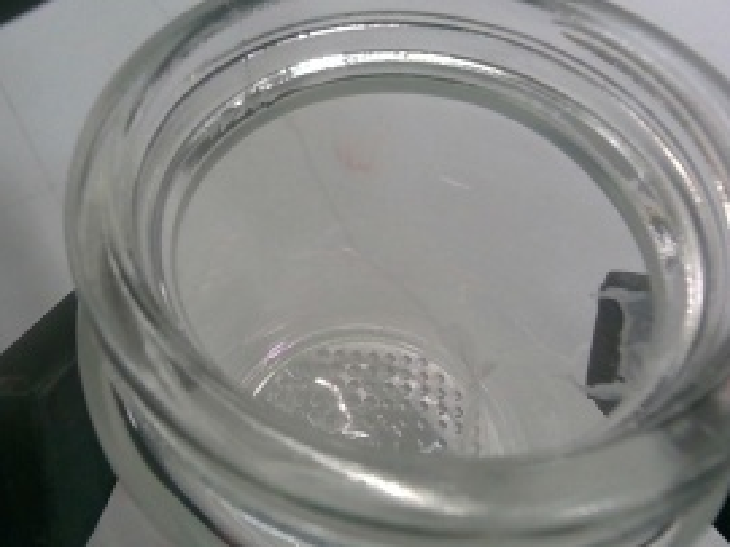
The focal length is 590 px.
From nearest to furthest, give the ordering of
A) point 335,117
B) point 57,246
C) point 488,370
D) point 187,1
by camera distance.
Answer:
1. point 488,370
2. point 57,246
3. point 335,117
4. point 187,1

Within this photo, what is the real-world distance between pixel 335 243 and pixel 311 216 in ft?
0.053

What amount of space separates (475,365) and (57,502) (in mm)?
145

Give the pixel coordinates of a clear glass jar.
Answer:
[432,216]

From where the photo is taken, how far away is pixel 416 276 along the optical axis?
0.212 m

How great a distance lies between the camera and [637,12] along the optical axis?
1.015 ft

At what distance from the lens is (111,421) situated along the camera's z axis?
0.238ft

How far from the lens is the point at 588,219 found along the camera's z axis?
0.235 m

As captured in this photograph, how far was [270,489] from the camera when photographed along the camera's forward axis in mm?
62

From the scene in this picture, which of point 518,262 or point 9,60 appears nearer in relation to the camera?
point 518,262

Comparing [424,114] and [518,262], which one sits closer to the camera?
[518,262]

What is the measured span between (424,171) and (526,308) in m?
0.073

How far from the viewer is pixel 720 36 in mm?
296

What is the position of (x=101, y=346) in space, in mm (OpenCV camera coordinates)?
(-33, 9, 72)

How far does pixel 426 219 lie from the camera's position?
0.229m

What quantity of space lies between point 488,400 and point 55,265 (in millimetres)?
163

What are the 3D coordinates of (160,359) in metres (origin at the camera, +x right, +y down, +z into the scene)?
(-0.025, 0.011, 0.070)

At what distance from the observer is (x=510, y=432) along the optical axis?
6.97 inches
